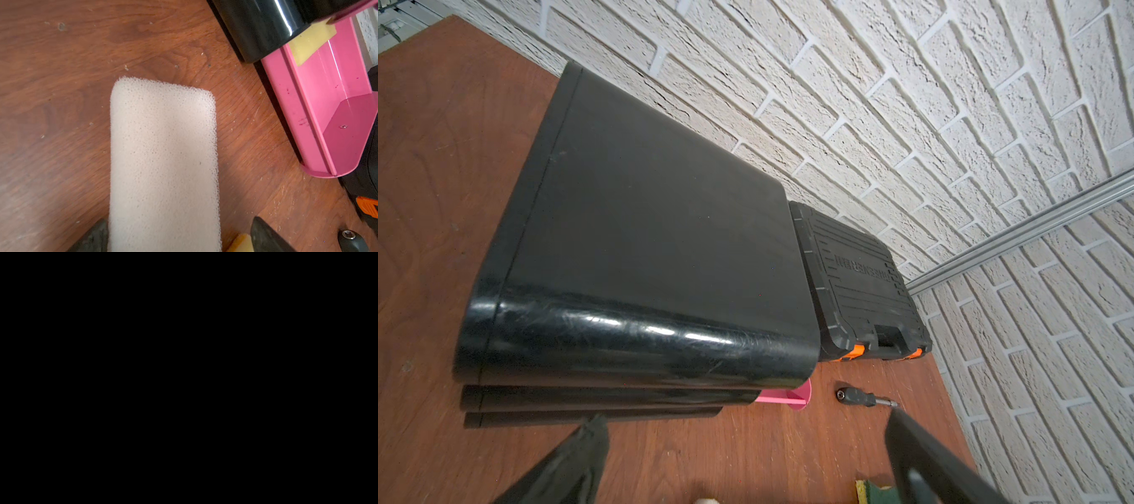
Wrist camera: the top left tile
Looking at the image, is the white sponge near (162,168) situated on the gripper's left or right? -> Left.
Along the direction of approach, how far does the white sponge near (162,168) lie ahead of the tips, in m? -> Around 0.020 metres.
